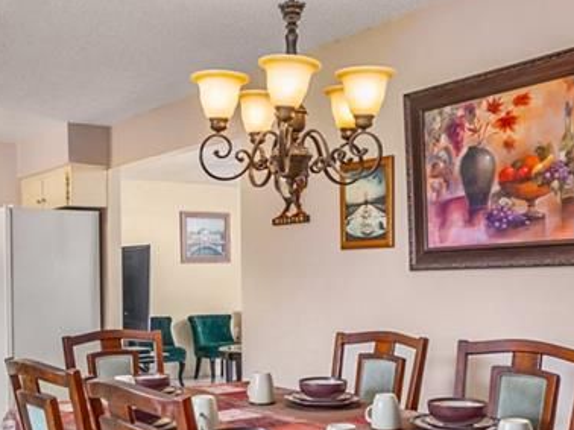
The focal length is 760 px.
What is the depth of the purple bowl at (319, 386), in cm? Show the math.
Opposite edges: (298, 388), (346, 388)
Real size ≈ 16.8 cm
Apparent size = 346 − 298 = 48 px
Distance from the camera = focal length × real size / apparent size = 760 × 16.8 / 48 = 266.0 cm
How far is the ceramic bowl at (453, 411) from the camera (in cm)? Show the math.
Opposite edges: (427, 411), (486, 411)
Real size ≈ 17.3 cm
Apparent size = 486 − 427 = 59 px
Distance from the camera = focal length × real size / apparent size = 760 × 17.3 / 59 = 222.8 cm
